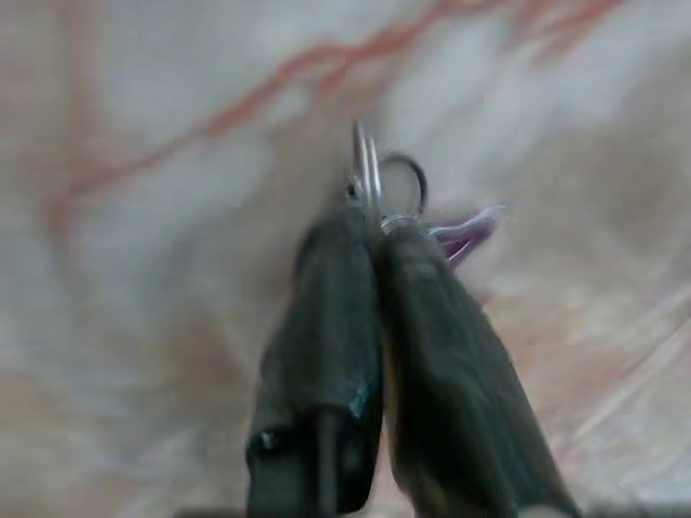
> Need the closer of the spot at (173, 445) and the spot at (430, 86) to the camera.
The spot at (430, 86).
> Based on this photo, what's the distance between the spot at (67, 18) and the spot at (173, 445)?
Approximately 12.4 centimeters.
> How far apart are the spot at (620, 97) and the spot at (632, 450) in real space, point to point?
Approximately 25.7 centimeters.
